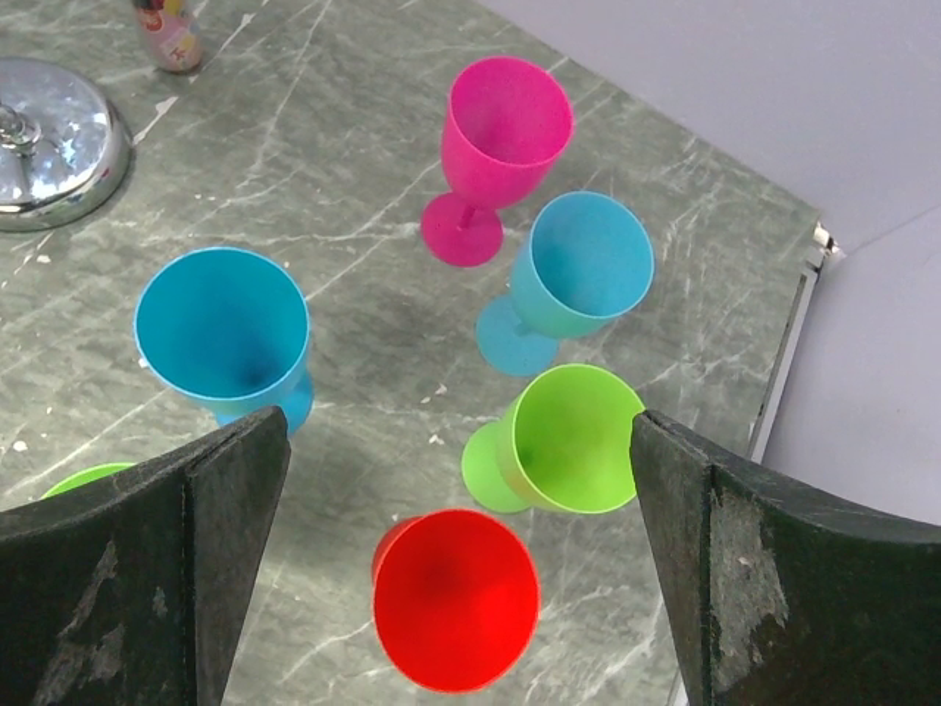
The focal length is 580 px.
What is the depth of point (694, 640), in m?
0.109
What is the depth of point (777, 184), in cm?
62.5
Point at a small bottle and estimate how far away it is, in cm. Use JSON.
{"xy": [168, 28], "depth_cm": 45.7}
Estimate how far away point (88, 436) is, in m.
0.410
